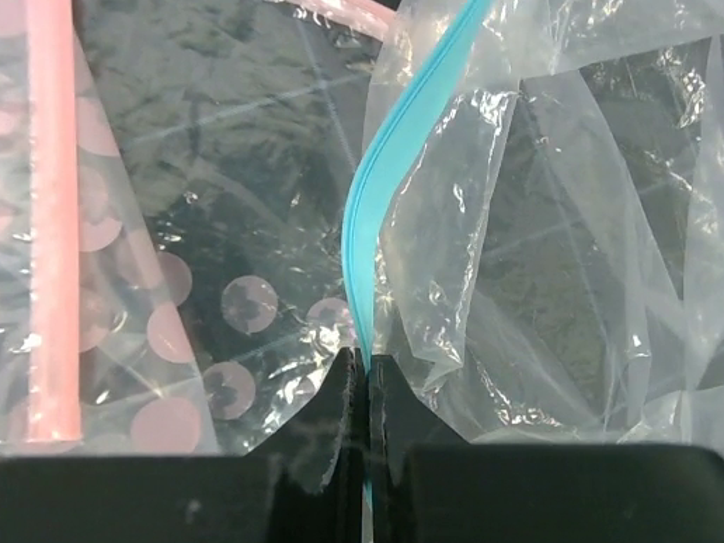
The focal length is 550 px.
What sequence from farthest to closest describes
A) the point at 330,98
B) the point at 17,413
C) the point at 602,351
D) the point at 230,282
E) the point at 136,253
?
the point at 602,351 → the point at 330,98 → the point at 230,282 → the point at 136,253 → the point at 17,413

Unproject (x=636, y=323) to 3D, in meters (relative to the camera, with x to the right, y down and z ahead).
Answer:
(0.160, 0.030, 0.315)

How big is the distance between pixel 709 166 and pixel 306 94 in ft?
0.834

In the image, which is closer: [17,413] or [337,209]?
[17,413]

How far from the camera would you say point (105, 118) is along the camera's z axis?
0.235m

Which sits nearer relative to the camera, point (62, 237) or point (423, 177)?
point (62, 237)

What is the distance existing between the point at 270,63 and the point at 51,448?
18.9 centimetres

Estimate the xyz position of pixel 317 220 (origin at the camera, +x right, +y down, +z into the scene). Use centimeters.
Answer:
(-2.1, -2.4, 26.7)

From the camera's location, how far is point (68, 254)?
213mm

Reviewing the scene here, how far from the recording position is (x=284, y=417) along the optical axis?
25.4cm

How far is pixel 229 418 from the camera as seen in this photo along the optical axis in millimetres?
247

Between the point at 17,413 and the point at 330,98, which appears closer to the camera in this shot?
the point at 17,413

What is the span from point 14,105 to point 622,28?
320 millimetres

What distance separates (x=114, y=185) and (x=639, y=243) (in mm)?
282

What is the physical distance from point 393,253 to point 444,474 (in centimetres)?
24.7

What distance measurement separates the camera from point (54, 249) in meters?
0.212

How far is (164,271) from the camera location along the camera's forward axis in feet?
0.807

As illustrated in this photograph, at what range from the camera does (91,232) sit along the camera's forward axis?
8.63 inches

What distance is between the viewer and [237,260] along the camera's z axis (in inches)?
10.04

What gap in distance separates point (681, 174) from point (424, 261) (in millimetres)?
181

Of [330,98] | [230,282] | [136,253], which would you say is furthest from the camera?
[330,98]

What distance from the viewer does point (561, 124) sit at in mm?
315

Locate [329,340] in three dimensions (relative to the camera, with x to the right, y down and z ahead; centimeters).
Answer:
(-1.6, 3.3, 26.3)
